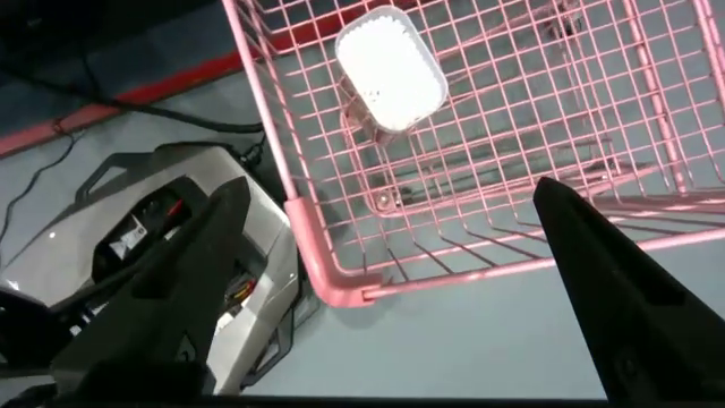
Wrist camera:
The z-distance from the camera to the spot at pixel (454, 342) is 976 millimetres.
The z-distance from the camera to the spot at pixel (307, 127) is 979 millimetres.
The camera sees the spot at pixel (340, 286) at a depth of 264 millimetres.
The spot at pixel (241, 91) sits 973 millimetres from the camera.
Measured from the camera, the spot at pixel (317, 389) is 1029 millimetres away.
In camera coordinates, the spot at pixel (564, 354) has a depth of 941 millimetres.
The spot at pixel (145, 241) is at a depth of 856 millimetres.
